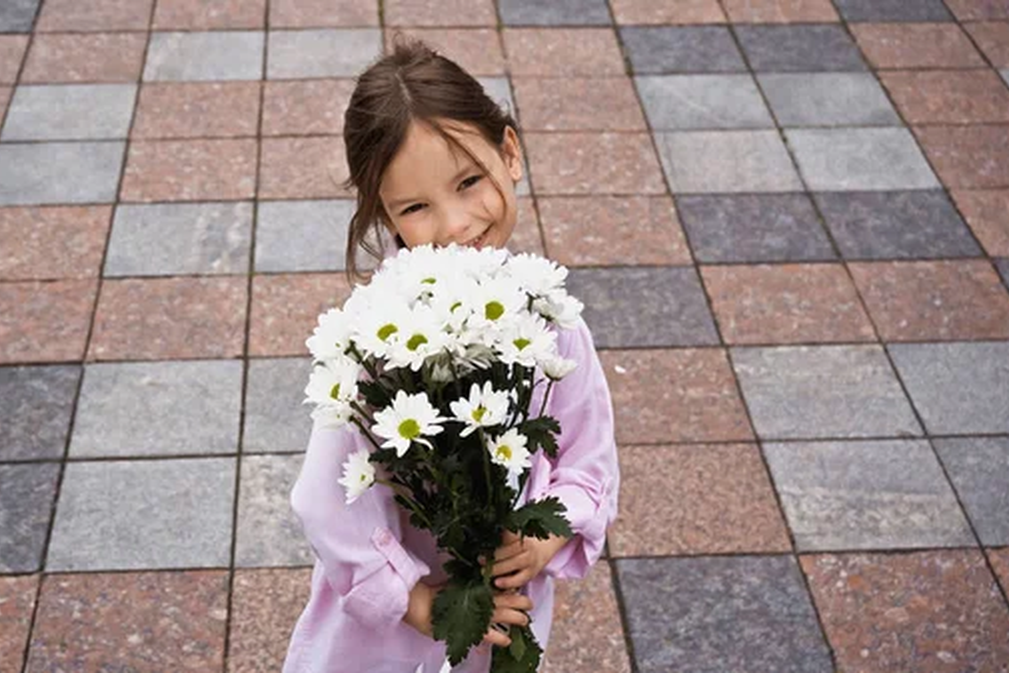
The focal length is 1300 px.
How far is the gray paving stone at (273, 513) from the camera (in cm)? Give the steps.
Edges: (273, 455), (273, 566)
Actual span ≈ 31.4 cm
Span in pixels = 566 − 455 = 111 px
Depth = focal length × actual span / span in pixels = 1300 × 31.4 / 111 = 367.7 cm
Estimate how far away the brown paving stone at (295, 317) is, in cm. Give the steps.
Edges: (251, 290), (350, 290)
Actual span ≈ 33.0 cm
Span in pixels = 350 − 251 = 99 px
Depth = focal length × actual span / span in pixels = 1300 × 33.0 / 99 = 433.3 cm
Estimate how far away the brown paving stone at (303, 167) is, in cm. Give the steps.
Edges: (259, 170), (347, 169)
Actual span ≈ 33.5 cm
Span in pixels = √((347 − 259)² + (170 − 169)²) = 88 px
Depth = focal length × actual span / span in pixels = 1300 × 33.5 / 88 = 494.9 cm
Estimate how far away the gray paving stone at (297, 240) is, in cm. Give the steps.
Edges: (255, 236), (346, 236)
Actual span ≈ 32.6 cm
Span in pixels = 346 − 255 = 91 px
Depth = focal length × actual span / span in pixels = 1300 × 32.6 / 91 = 465.7 cm
